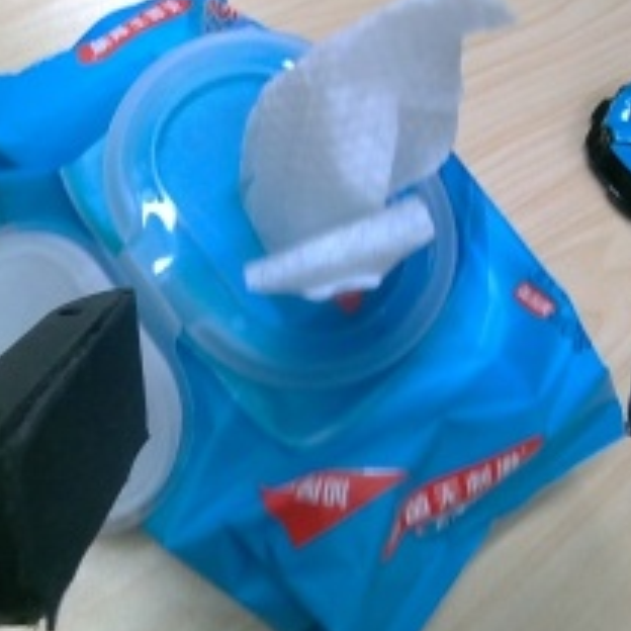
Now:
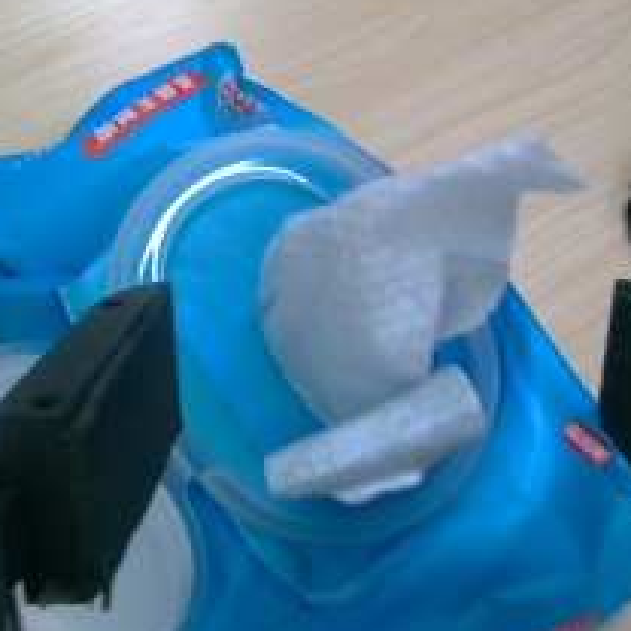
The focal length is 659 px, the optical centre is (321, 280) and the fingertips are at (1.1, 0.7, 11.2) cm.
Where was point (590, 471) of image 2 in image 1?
[537, 322]
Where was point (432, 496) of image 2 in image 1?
[399, 341]
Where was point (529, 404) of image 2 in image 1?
[484, 273]
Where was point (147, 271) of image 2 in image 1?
[138, 153]
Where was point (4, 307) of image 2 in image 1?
[8, 193]
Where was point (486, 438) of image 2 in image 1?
[446, 295]
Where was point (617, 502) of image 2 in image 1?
[560, 343]
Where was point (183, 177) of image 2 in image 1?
[171, 72]
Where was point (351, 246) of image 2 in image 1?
[318, 86]
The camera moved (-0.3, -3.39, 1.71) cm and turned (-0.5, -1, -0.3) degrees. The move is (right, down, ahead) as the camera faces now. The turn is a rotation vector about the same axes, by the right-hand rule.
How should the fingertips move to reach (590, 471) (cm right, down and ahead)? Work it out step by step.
Same point in image 1: (537, 322)
Lens distortion: small
Without the rotation = (537, 322) rotated by (0.5, 1, 0.3) degrees = (549, 318)
Disparity in y = 318 − 471 = -153 px
Pixels from centre = 318 − 280 = 38 px
Depth = (focal length × move down − pixels from centre × move ahead) ÷ disparity = (659 × (-3.39) − 38 × 1.71) ÷ (-153) = (-2234.01 − 64.98) ÷ (-153) = -2298.99 ÷ (-153) = 15.0 cm
Right of the camera = (x − centre x) × depth ÷ focal length = (590 − 321) × 15.0 ÷ 659 = 6.1 cm
Down from the camera = (y − centre y) × depth ÷ focal length = (471 − 280) × 15.0 ÷ 659 = 4.3 cm
Offset = (right, down, depth) − fingertips = (6.1, 4.3, 15.0) − (1.1, 0.7, 11.2) = (5.0, 3.6, 3.8) cm
Would the fingertips close on that exact spot? no
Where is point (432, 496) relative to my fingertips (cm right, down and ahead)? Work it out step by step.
Same point in image 1: (399, 341)
Lens distortion: small
Without the rotation = (399, 341) rotated by (0.5, 1, 0.3) degrees = (410, 336)
Disparity in y = 336 − 496 = -160 px
Pixels from centre = 336 − 280 = 56 px
Depth = (focal length × move down − pixels from centre × move ahead) ÷ disparity = (659 × (-3.39) − 56 × 1.71) ÷ (-160) = (-2234.01 − 95.76) ÷ (-160) = -2329.77 ÷ (-160) = 14.6 cm
Right of the camera = (x − centre x) × depth ÷ focal length = (432 − 321) × 14.6 ÷ 659 = 2.5 cm
Down from the camera = (y − centre y) × depth ÷ focal length = (496 − 280) × 14.6 ÷ 659 = 4.8 cm
Offset = (right, down, depth) − fingertips = (2.5, 4.8, 14.6) − (1.1, 0.7, 11.2) = (1.4, 4.1, 3.4) cm
Would the fingertips close on that exact spot? no
